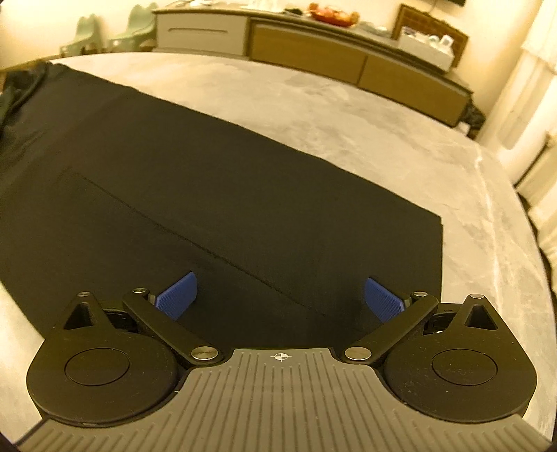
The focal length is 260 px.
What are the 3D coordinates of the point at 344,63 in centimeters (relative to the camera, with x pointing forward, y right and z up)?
(105.3, 28.9, 77.1)

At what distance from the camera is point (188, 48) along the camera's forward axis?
3.798 feet

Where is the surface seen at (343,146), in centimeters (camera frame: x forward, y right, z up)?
(27.1, 6.5, 8.4)

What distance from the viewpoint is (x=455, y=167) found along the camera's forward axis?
11.94 inches

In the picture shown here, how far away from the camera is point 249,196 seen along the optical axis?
20.2 centimetres

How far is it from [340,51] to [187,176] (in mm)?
1173

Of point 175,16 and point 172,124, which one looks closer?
point 172,124

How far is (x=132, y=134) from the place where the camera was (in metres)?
0.228

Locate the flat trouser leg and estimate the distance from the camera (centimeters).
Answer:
(209,195), 19.8 centimeters

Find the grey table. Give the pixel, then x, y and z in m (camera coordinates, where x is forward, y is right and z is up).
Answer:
[348,104], at (0.337, 0.092, 0.170)

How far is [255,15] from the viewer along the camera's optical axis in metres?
0.969

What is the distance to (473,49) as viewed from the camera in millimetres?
980

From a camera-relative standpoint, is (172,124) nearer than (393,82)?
Yes

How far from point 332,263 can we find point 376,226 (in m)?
0.061

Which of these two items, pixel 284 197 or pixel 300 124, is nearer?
pixel 284 197

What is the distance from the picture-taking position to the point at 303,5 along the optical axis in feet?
3.653

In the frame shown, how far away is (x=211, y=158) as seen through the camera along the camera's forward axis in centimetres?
22.3

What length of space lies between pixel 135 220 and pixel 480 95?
1.927m

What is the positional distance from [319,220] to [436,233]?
124 millimetres
